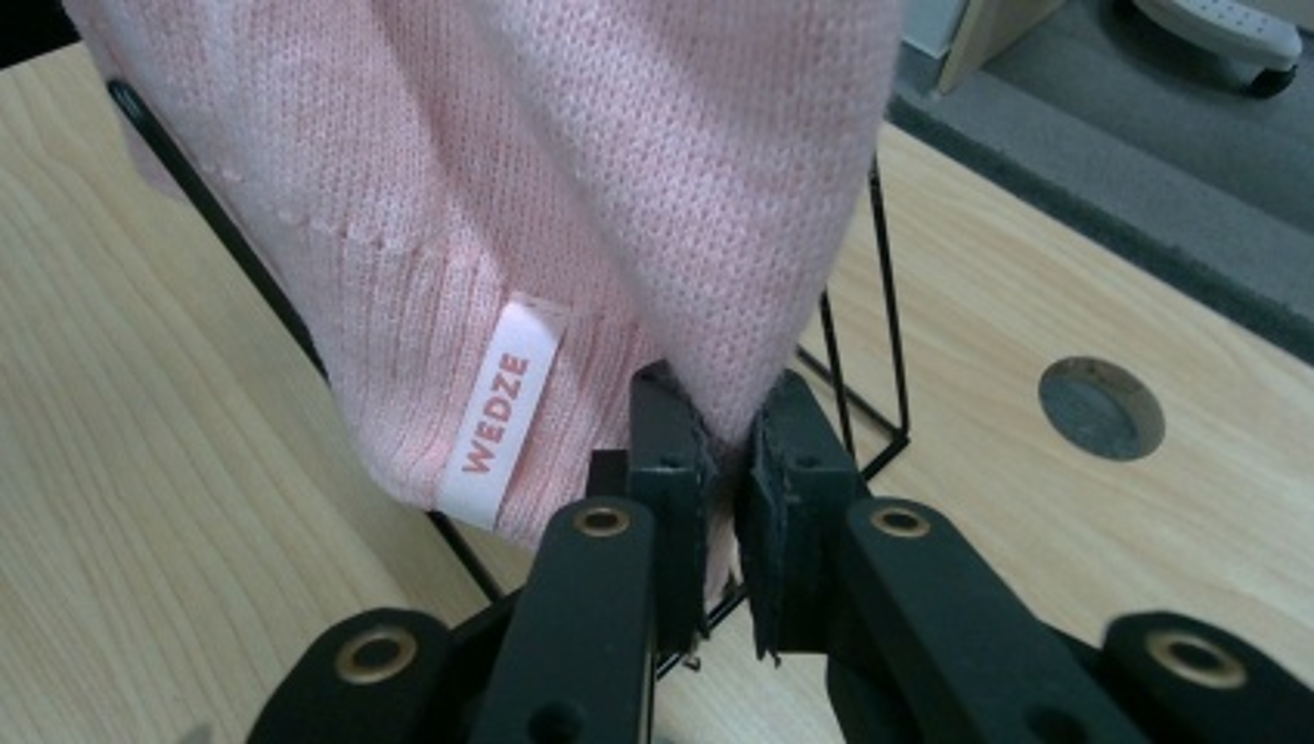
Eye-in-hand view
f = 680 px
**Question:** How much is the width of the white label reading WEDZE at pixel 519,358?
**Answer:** approx. 0.5 in

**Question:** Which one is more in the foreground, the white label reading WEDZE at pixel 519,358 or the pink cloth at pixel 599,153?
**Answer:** the pink cloth

